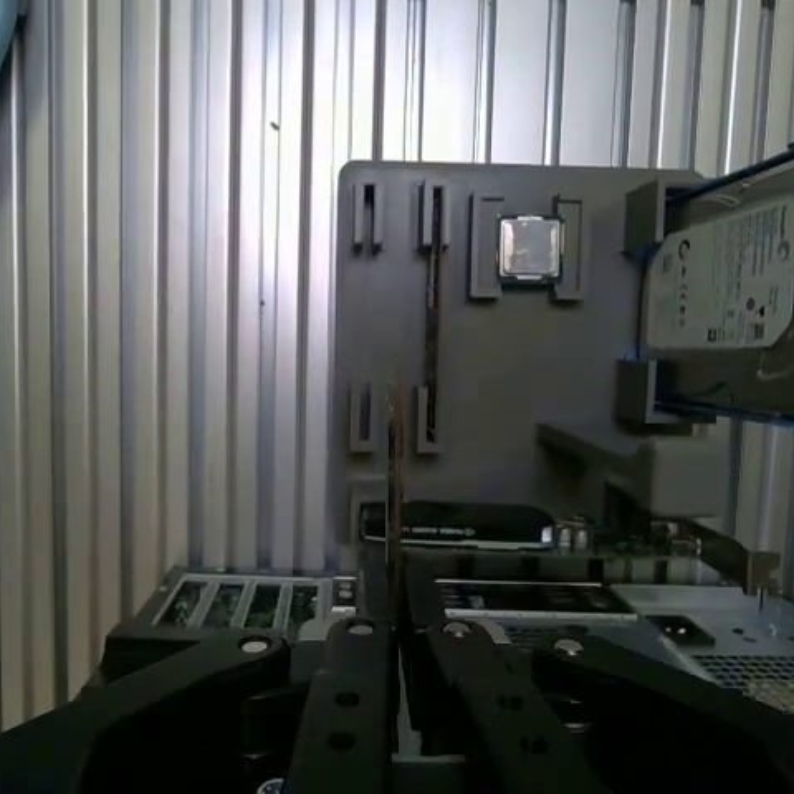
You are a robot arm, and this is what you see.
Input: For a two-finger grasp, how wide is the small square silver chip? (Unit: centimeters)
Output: 3
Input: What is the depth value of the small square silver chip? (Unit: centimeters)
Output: 35
